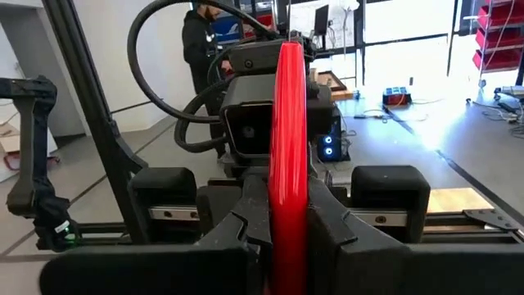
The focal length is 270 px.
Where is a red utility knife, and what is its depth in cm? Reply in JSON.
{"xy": [288, 139], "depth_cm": 8.6}
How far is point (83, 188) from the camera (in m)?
2.798
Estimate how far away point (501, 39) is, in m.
3.296
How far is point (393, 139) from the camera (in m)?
2.805
